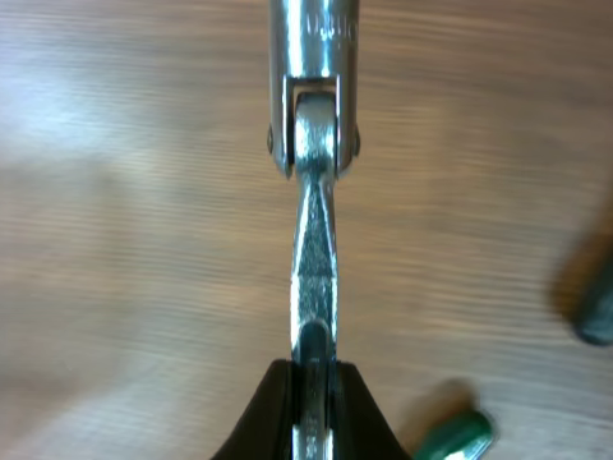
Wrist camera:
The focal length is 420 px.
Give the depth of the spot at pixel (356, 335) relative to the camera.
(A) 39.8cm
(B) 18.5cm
(B)
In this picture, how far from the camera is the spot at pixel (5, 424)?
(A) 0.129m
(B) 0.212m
(B)
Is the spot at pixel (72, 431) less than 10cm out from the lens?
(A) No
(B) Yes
(A)
